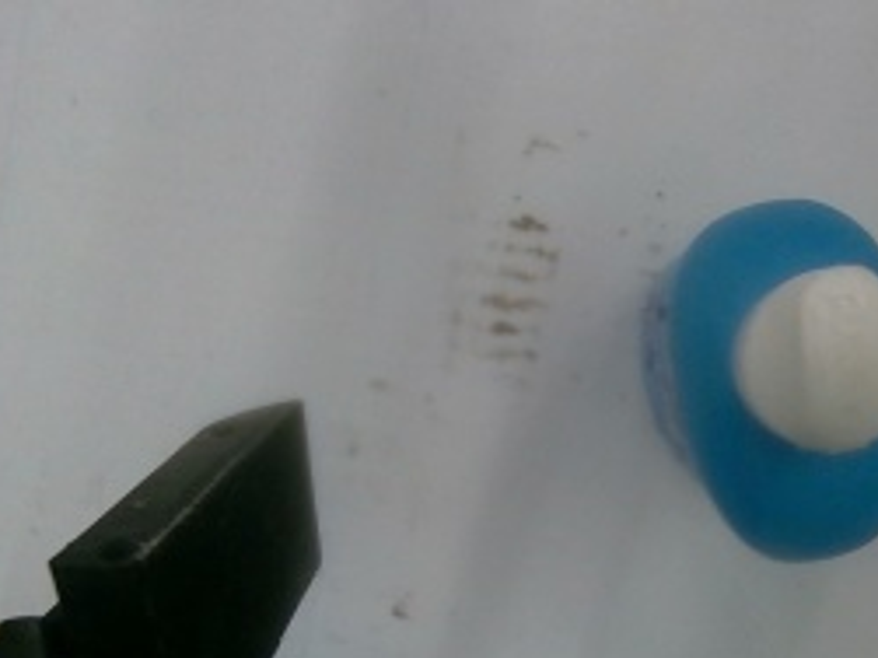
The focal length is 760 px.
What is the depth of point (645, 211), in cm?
31.9
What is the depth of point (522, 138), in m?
0.320
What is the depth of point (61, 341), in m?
0.347
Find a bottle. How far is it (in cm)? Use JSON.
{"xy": [795, 400], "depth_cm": 13.4}
